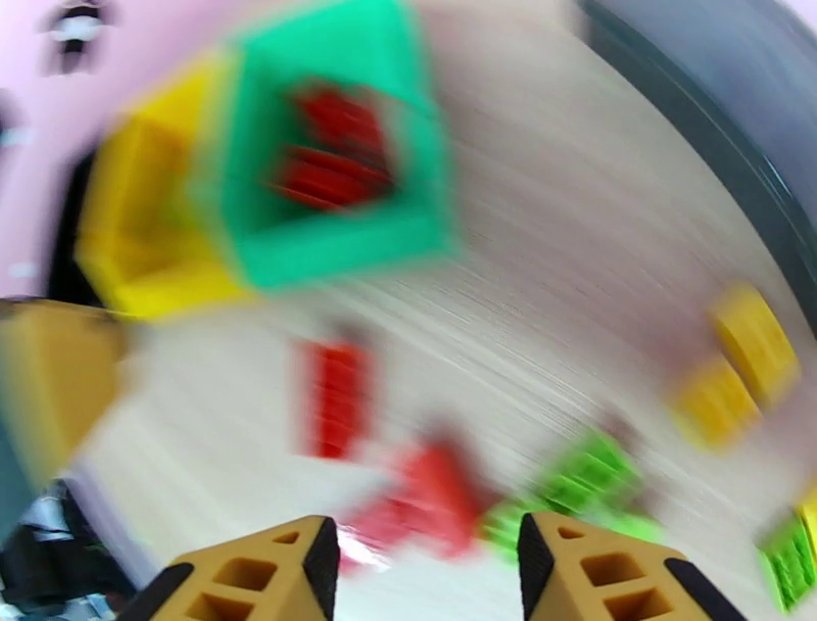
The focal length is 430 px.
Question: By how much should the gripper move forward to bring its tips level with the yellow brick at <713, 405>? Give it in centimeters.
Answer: Approx. 6.8 centimeters

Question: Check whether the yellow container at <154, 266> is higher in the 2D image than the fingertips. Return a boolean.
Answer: True

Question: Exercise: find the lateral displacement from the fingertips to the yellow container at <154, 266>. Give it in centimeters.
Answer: Left by 21.0 centimeters

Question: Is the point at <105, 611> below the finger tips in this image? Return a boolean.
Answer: True

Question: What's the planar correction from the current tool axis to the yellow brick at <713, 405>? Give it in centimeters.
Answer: Right by 13.3 centimeters, down by 2.4 centimeters

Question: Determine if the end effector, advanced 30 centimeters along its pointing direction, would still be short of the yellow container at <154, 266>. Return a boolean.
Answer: False

